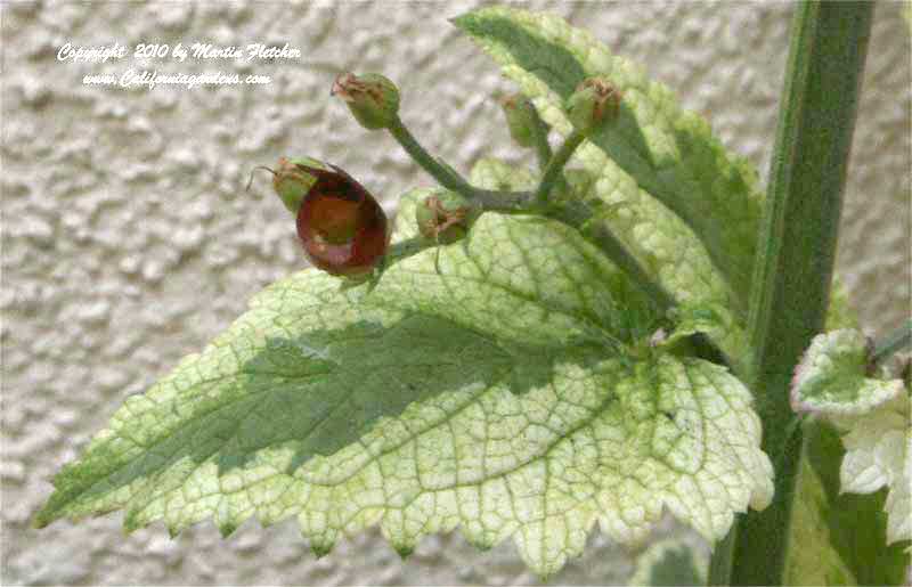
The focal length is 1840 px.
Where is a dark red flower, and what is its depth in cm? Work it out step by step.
Location: (341, 223)
Endpoints: (318, 168), (361, 274)
Apparent size = sqrt((361 - 318)^2 + (274 - 168)^2) = 114 px
True size: about 1.3 cm
Depth = focal length * true size / apparent size = 1840 * 1.3 / 114 = 21.0 cm
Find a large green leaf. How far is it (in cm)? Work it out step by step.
Location: (434, 408)
Endpoints: (58, 477), (748, 397)
Apparent size = sqrt((748 - 58)^2 + (477 - 397)^2) = 695 px
True size: about 8.1 cm
Depth = focal length * true size / apparent size = 1840 * 8.1 / 695 = 21.4 cm
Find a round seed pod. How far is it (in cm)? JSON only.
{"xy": [442, 217], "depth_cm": 20.4}
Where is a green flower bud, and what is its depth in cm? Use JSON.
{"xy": [368, 98], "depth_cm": 21.1}
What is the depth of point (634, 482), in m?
0.208
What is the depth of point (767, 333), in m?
0.226
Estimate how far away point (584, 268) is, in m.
0.242
